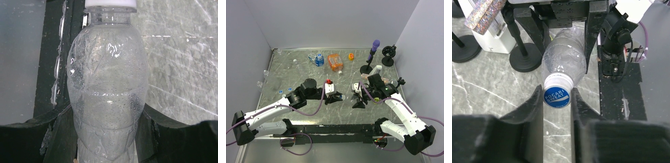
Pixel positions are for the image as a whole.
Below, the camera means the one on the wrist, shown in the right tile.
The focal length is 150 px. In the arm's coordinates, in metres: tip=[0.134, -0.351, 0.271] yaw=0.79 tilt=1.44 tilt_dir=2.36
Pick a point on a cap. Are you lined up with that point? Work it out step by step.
Cap: at (556, 97)
Spot straight below the gripper: (560, 90)
Error right in the image ≈ 0.001 m
Error up in the image ≈ -0.019 m
Image right, in the arm's axes = (cos(yaw), sin(yaw)) = (cos(0.79), sin(0.79)) = (0.704, 0.710)
Image up, in the arm's axes = (-sin(yaw), cos(yaw)) = (-0.710, 0.704)
Move = error right · image right + error up · image up = 0.001 · (0.704, 0.710) + (-0.019) · (-0.710, 0.704) = (0.014, -0.013) m
Goal = tip + move = (0.134, -0.351) + (0.014, -0.013) = (0.148, -0.364) m
Distance to move = √(0.014² + (-0.013)²) = 0.019 m
Lined up (within 0.02 m)? 0.019 < 0.02, so yes
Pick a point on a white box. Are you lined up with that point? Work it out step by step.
White box: at (498, 31)
Spot straight below the gripper: (560, 90)
Error right in the image ≈ -0.207 m
Error up in the image ≈ 0.279 m
Image right, in the arm's axes = (cos(yaw), sin(yaw)) = (cos(0.79), sin(0.79)) = (0.704, 0.710)
Image up, in the arm's axes = (-sin(yaw), cos(yaw)) = (-0.710, 0.704)
Move = error right · image right + error up · image up = -0.207 · (0.704, 0.710) + 0.279 · (-0.710, 0.704) = (-0.344, 0.049) m
Goal = tip + move = (0.134, -0.351) + (-0.344, 0.049) = (-0.210, -0.302) m
Distance to move = √((-0.344)² + 0.049²) = 0.347 m
Lined up (within 0.02 m)? 0.347 ≥ 0.02, so no
